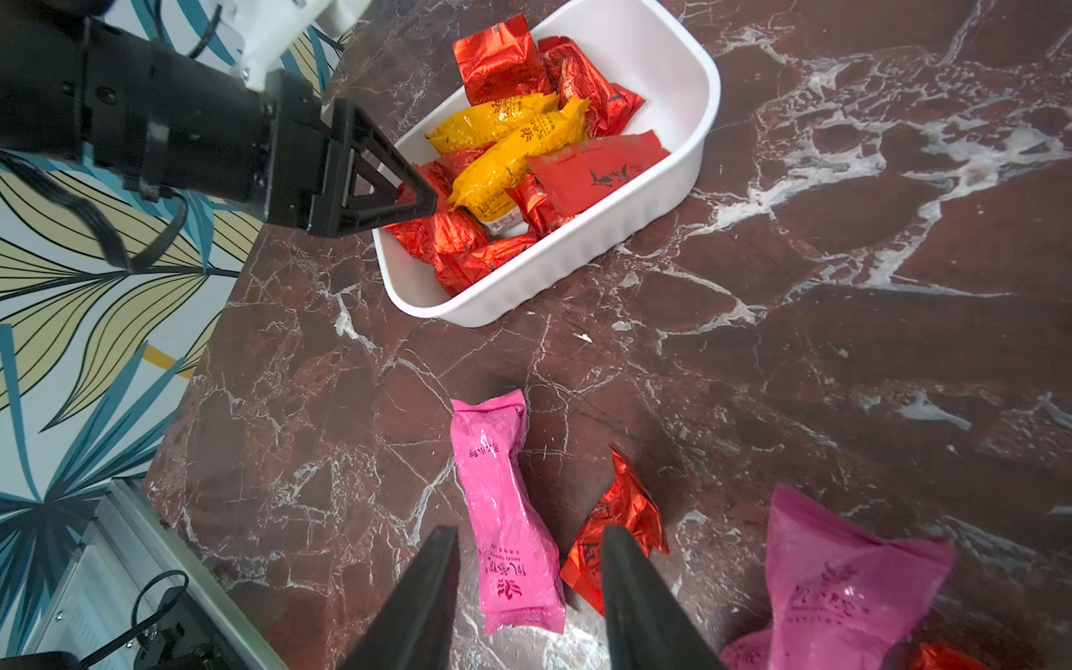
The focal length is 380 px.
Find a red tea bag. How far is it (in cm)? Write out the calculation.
Location: (500, 63)
Endpoints: (463, 81), (538, 52)
Size in the image = √((538 − 463)² + (81 − 52)²) = 80 px
True size ≈ 5.6 cm
Depth = focal length × true size ÷ size in the image = 380 × 5.6 ÷ 80 = 26.6 cm
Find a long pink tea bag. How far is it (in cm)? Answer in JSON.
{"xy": [515, 545], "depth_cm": 21.4}
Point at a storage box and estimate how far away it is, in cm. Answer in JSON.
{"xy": [634, 40], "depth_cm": 27.5}
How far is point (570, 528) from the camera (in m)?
0.239
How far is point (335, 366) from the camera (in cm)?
36.6
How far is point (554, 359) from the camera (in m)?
0.275
